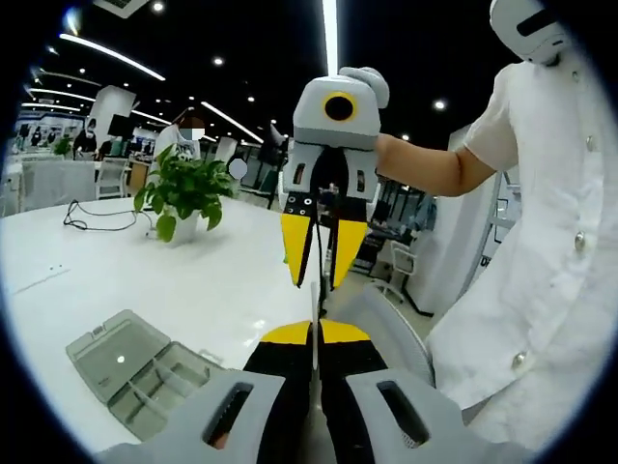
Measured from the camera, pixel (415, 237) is 2597mm away.
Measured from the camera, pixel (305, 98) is 139mm away.
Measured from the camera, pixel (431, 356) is 177mm away.
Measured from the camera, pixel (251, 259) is 675mm away.
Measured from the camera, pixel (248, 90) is 3456mm away.
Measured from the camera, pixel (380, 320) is 284mm away.
